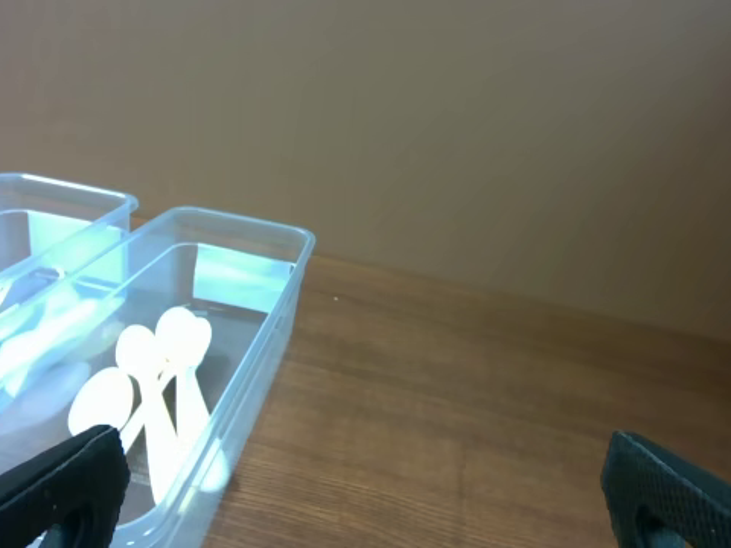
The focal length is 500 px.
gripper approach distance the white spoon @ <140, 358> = 0.230 m.
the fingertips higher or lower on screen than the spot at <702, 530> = Higher.
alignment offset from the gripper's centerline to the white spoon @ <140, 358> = 0.166 m left and 0.137 m down.
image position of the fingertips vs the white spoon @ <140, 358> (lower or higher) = Lower.
